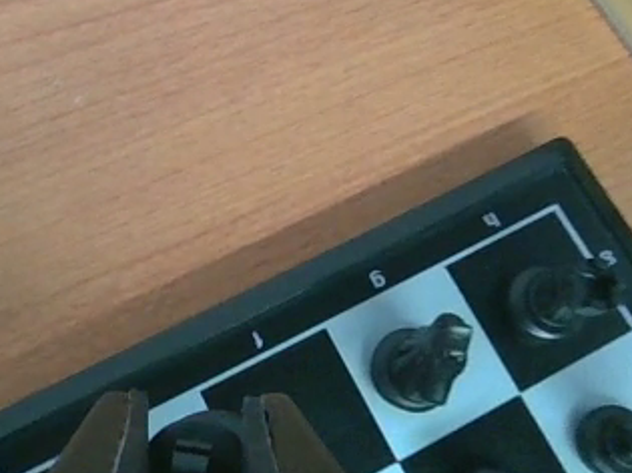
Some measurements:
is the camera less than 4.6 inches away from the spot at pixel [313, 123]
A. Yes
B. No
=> B.
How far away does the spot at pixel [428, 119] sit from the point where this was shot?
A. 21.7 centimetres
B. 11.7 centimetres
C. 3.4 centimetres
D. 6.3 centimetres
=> A.
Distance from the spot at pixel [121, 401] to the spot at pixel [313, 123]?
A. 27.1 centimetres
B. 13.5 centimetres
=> B.
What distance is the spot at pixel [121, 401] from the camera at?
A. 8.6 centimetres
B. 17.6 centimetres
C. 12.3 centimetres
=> A.
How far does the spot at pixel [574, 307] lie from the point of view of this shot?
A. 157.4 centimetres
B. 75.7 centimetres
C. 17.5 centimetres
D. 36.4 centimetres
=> C.
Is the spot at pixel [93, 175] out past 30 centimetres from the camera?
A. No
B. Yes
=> A.
